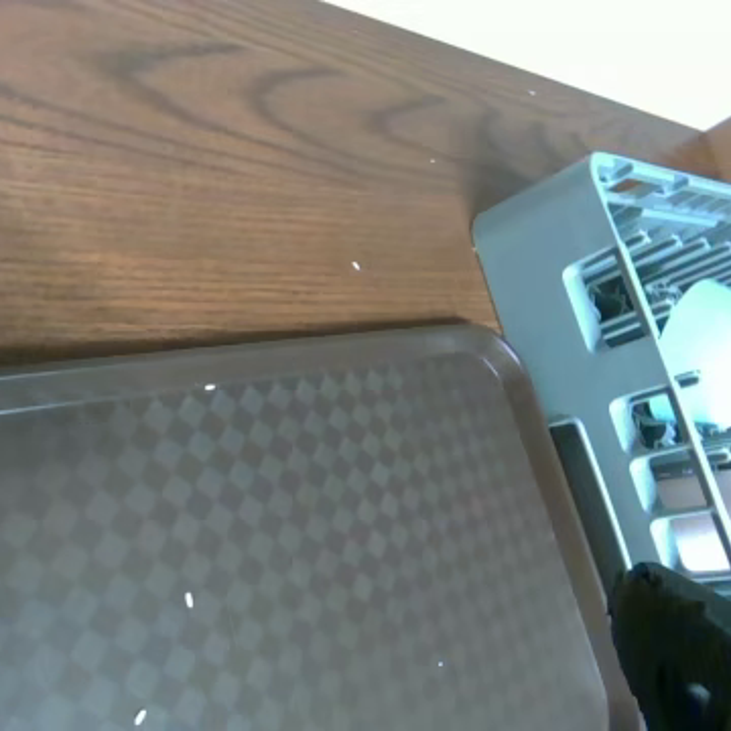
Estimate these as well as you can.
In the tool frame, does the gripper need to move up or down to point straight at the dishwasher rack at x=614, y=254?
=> Shift down.
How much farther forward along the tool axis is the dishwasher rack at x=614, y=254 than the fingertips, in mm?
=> I'd say 358 mm.
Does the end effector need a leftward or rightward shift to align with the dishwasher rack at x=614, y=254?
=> The dishwasher rack at x=614, y=254? right.
